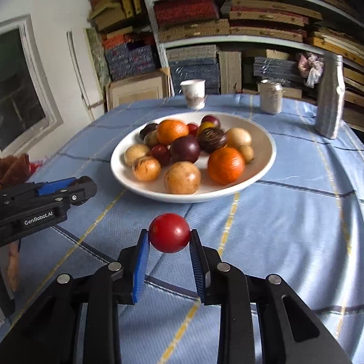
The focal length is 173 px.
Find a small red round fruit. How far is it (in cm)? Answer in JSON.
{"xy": [169, 232], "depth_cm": 11.5}
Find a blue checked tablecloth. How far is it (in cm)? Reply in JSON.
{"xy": [295, 224], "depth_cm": 15.6}
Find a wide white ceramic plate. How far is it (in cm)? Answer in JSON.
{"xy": [264, 168], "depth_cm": 17.7}
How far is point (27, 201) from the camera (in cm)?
11.3
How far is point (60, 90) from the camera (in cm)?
101.7
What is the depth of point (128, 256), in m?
0.086
